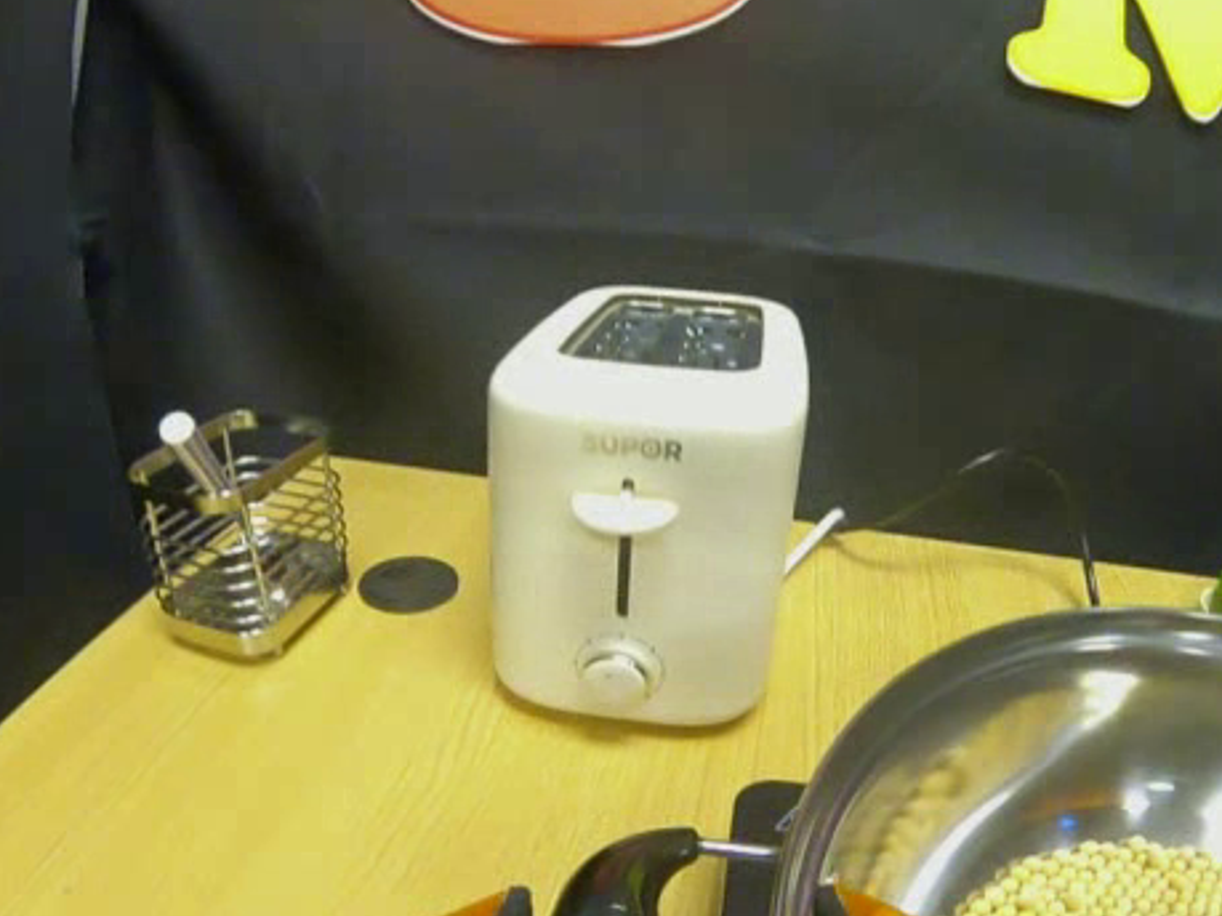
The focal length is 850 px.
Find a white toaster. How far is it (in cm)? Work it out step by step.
Location: (653, 390)
Edges: (491, 488), (793, 518)
Apparent span = sqrt((793 - 491)^2 + (518 - 488)^2) = 303 px
Actual span ≈ 11.2 cm
Depth = focal length * actual span / apparent span = 850 * 11.2 / 303 = 31.4 cm
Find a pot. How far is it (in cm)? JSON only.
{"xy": [1124, 722], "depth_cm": 24.5}
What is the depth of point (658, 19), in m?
0.475
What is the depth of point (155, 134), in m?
0.488
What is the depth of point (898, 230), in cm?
54.5
